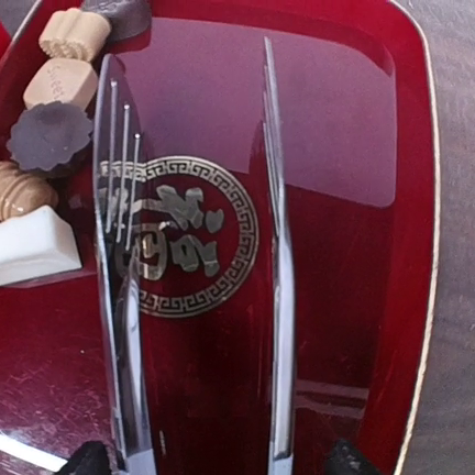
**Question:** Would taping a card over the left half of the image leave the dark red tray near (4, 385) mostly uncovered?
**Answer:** No.

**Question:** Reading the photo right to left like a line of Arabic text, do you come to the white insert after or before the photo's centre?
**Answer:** After.

